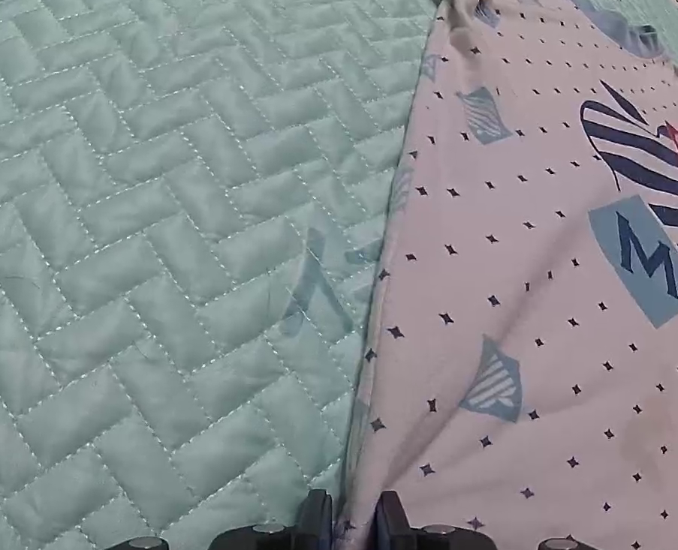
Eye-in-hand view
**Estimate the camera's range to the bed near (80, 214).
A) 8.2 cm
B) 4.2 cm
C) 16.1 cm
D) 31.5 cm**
C

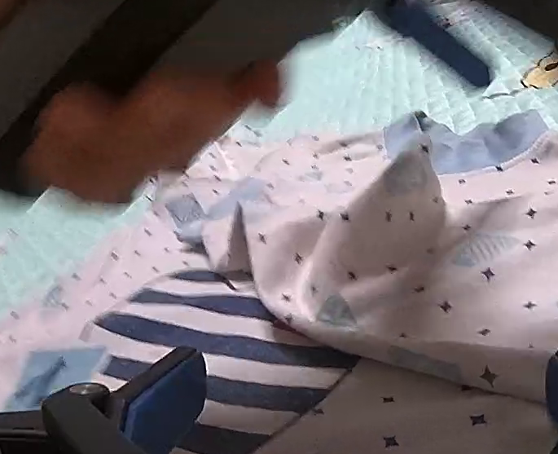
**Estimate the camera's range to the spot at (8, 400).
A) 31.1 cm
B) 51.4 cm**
A

